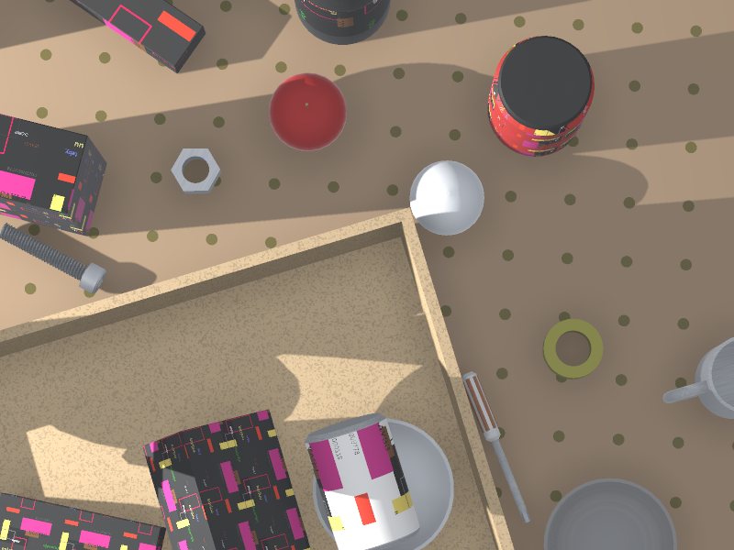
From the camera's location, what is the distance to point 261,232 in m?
2.492

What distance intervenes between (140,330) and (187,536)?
0.686 ft

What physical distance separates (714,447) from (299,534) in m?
0.382

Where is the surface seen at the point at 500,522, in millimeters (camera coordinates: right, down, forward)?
(114, 211, 2345)

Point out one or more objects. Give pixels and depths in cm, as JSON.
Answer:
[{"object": "screwdriver", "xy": [492, 434], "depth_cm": 245.9}, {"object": "bolt", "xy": [55, 258], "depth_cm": 247.1}]

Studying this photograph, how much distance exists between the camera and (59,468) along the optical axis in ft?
8.098

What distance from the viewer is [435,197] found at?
2429 mm

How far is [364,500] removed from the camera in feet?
7.759

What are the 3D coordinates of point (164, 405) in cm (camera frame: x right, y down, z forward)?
(-18.2, 11.7, 247.3)

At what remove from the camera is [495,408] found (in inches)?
97.45

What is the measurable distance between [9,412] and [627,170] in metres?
0.598

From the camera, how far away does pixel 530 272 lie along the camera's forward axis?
248.7cm

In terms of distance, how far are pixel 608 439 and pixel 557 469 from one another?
0.054 meters

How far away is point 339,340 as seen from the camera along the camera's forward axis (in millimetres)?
2479

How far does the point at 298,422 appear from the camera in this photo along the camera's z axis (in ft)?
8.109
